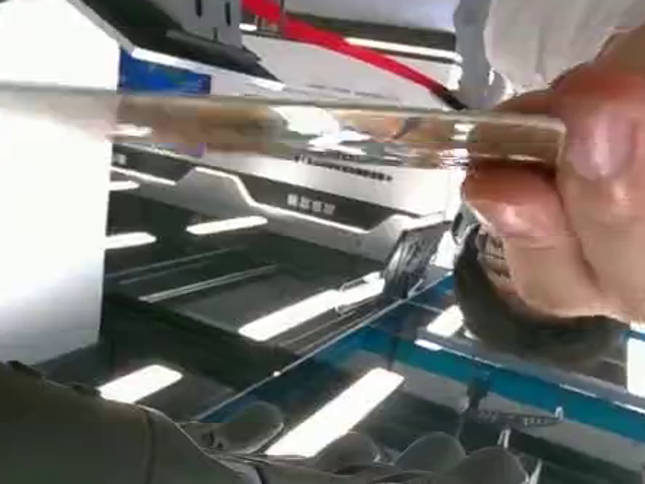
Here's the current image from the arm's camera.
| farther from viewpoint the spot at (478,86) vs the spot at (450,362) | The spot at (450,362). |
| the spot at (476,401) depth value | 14.5 ft. |
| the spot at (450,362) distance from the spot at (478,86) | 7.0 ft. |
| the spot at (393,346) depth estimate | 15.5 ft. |
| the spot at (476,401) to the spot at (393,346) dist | 2.4 ft. |
